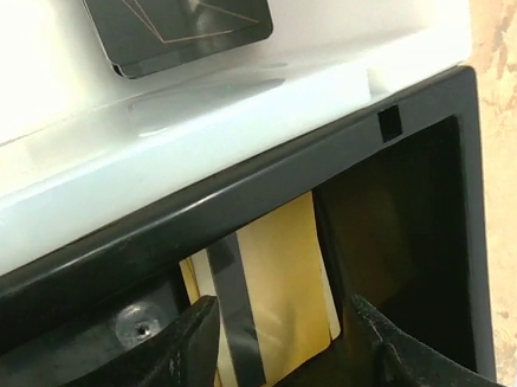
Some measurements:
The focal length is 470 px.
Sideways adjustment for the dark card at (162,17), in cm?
3.4 centimeters left, roughly.

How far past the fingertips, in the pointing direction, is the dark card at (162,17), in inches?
That'd be 2.2 inches.

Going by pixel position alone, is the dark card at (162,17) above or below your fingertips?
In the camera image, the dark card at (162,17) is above the fingertips.

